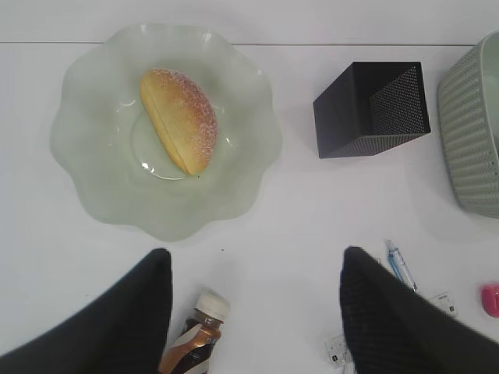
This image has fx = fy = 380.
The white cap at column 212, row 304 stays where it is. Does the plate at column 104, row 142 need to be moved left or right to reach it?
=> right
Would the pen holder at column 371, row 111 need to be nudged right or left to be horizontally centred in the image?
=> left
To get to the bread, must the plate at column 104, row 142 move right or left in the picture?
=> right
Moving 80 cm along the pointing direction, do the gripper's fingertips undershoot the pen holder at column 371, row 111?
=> No
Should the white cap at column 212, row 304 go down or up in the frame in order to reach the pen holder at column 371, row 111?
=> up
